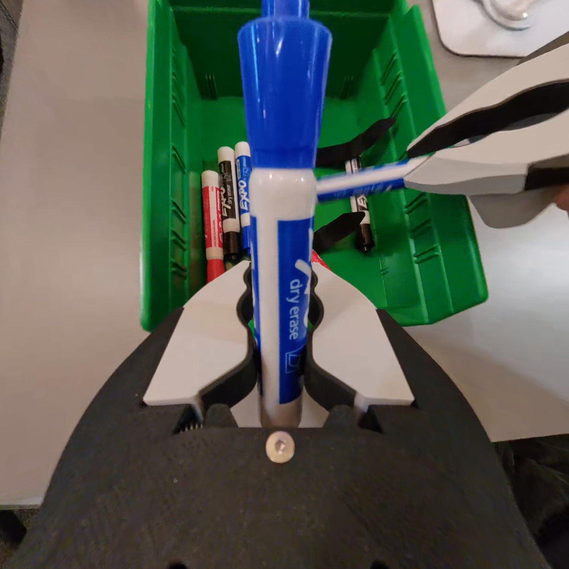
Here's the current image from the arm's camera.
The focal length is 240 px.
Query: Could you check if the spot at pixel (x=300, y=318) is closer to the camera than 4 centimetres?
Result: No
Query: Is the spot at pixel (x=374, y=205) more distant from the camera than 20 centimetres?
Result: Yes
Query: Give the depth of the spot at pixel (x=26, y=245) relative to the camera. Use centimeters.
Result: The picture puts the spot at pixel (x=26, y=245) at a depth of 23.5 centimetres.
